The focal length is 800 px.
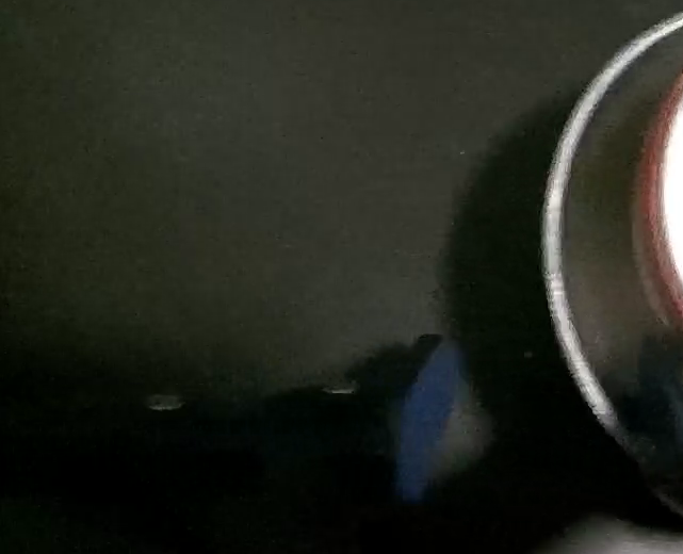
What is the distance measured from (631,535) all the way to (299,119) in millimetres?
125

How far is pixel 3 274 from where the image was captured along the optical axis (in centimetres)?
19.1

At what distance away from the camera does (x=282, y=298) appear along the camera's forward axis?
182mm

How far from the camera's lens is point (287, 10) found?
0.210 metres

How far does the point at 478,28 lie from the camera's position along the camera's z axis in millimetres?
203

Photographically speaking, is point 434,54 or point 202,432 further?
point 434,54

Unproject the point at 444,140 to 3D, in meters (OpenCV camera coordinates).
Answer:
(0.025, -0.034, 0.193)

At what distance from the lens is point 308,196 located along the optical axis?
191 mm

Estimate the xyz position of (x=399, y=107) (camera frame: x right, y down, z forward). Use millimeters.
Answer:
(14, -42, 197)

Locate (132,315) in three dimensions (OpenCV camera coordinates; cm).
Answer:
(-5.0, 1.0, 18.4)

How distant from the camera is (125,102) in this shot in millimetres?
204

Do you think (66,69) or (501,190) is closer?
(501,190)

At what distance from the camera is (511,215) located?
0.604 feet

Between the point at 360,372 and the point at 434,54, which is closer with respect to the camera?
the point at 360,372

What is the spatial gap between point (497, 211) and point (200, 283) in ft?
0.236

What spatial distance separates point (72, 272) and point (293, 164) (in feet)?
0.202

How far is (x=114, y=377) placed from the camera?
17.9 cm

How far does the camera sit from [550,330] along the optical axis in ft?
0.569

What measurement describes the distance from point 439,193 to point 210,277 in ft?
0.190

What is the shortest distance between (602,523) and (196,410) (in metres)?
0.090
